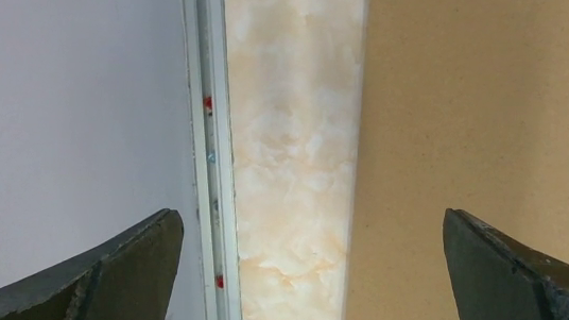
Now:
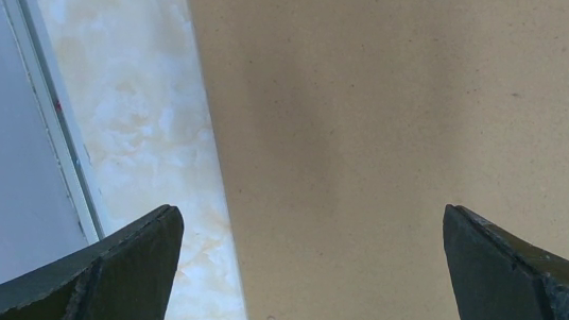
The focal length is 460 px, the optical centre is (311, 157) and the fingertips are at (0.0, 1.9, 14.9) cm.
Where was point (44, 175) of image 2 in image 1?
[180, 163]
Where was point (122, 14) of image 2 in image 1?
[298, 44]
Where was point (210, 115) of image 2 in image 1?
[357, 151]
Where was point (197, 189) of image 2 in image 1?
[326, 213]
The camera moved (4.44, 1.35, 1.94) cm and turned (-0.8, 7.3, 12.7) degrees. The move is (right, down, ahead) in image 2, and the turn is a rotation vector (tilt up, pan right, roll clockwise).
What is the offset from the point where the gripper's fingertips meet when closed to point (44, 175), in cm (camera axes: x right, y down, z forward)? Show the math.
In image 1: (180, 163)
Lens distortion: small
Corrected for the turn = (180, 163) rotated by (0.8, -7.3, -12.7) degrees = (119, 193)
Disparity in x = 119 - 44 = 75 px
Pixels from centre = 119 - 311 = -192 px
Depth = (focal length · move right - pixels from centre · move ahead) / disparity = (460 · 4.44 - (-192) · 1.94) / 75 = (2042.4 - (-372.48)) / 75 = 2414.88 / 75 = 32.2 cm
Right of the camera ≈ -18.9 cm
Down from the camera ≈ 1.3 cm
Offset = (right, down, depth) - fingertips = (-18.9, 1.3, 32.2) - (0.0, 1.9, 14.9) = (-18.9, -0.6, 17.3) cm
If I closed now, would that point be between the fingertips? no
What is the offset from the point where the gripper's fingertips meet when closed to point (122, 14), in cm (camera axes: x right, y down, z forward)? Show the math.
In image 1: (298, 44)
Lens distortion: small
Corrected for the turn = (298, 44) rotated by (0.8, -7.3, -12.7) degrees = (213, 48)
Disparity in x = 213 - 122 = 91 px
Pixels from centre = 213 - 311 = -98 px
Depth = (focal length · move right - pixels from centre · move ahead) / disparity = (460 · 4.44 - (-98) · 1.94) / 91 = (2042.4 - (-190.12)) / 91 = 2232.52 / 91 = 24.5 cm
Right of the camera = (x - centre x) · depth / focal length = (122 - 311) · 24.5 / 460 = -10.1 cm
Down from the camera = (y - centre y) · depth / focal length = (14 - 157) · 24.5 / 460 = -7.6 cm
Offset = (right, down, depth) - fingertips = (-10.1, -7.6, 24.5) - (0.0, 1.9, 14.9) = (-10.1, -9.5, 9.6) cm
If I closed now, would that point be between the fingertips? no
